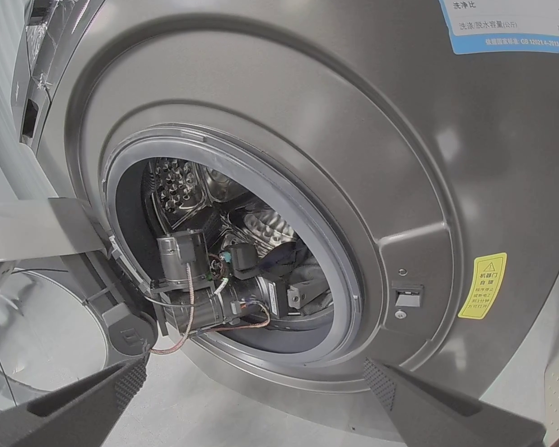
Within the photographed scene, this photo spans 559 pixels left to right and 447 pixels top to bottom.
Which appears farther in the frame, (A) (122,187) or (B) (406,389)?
(A) (122,187)

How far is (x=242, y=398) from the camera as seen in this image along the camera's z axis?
1.710 ft

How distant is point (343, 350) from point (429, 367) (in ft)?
0.269

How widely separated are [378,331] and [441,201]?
124mm

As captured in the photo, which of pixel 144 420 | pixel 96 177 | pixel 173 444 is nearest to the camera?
pixel 96 177

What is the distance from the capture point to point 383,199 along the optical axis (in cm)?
12.1

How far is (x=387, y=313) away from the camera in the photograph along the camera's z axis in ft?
0.538

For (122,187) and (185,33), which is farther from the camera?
(122,187)

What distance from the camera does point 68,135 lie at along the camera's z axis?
191 millimetres

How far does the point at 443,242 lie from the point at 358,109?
0.082 m

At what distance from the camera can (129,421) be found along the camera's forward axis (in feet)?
1.598

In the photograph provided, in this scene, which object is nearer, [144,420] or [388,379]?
[388,379]

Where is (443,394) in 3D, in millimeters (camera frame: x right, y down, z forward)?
(57, 54, 58)

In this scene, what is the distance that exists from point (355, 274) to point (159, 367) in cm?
83.7

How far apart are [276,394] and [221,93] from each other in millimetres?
486

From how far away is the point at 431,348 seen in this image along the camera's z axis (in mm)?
157

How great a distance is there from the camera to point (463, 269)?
11.4 centimetres

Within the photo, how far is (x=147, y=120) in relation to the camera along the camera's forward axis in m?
0.155

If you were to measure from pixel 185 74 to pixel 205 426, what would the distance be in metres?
0.720

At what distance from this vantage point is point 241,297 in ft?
0.903

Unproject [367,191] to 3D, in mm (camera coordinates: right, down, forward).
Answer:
(47, -17, 123)

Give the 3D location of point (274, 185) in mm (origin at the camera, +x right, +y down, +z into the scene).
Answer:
(-3, -22, 139)

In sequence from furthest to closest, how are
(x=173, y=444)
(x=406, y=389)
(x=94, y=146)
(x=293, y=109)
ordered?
1. (x=173, y=444)
2. (x=94, y=146)
3. (x=293, y=109)
4. (x=406, y=389)
